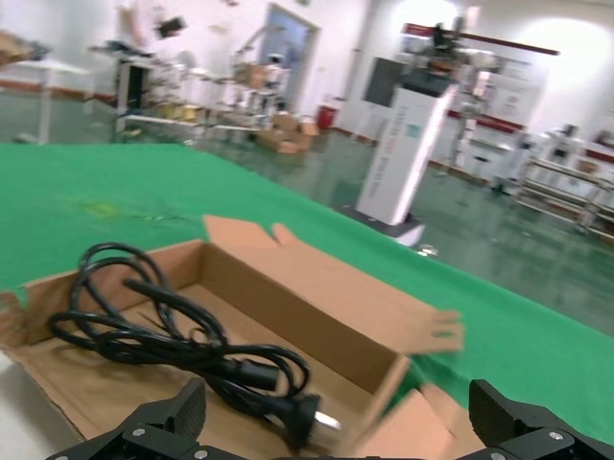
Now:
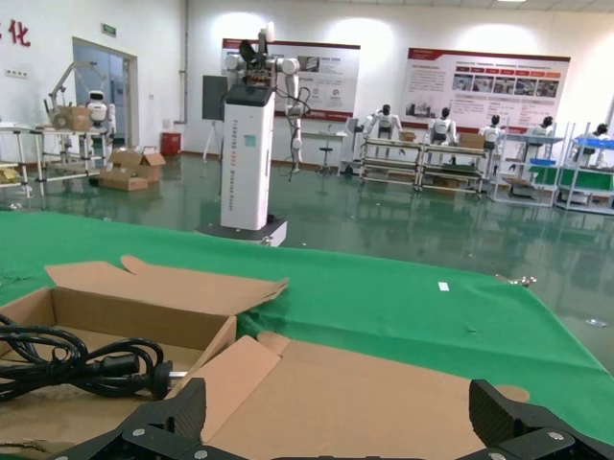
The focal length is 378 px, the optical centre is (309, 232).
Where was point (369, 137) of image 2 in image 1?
[539, 158]
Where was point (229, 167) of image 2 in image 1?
[382, 153]
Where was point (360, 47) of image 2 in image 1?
[559, 53]
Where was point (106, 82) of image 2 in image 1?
[288, 48]
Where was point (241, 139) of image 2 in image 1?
[404, 127]
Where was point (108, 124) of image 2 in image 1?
[278, 87]
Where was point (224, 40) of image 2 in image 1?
[407, 25]
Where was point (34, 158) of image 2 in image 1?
[211, 105]
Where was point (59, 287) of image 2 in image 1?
[213, 244]
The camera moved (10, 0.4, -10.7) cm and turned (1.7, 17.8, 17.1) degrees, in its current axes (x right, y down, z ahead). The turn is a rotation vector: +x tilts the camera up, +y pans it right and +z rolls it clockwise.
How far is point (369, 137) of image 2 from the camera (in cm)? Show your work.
Same point in image 1: (539, 158)
Lens distortion: small
With the camera's turn undone = (539, 158) rotated by (-1.7, -17.8, -17.1) degrees = (375, 137)
Disparity in x = 375 - 369 = 6 px, too small to triangulate
Estimated depth ≈ 598.7 cm
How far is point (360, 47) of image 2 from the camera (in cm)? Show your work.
Same point in image 1: (559, 53)
Lens distortion: small
With the camera's turn undone = (559, 53) rotated by (-1.7, -17.8, -17.1) degrees = (363, 45)
Disparity in x = 363 - 360 = 3 px, too small to triangulate
Estimated depth ≈ 602.5 cm
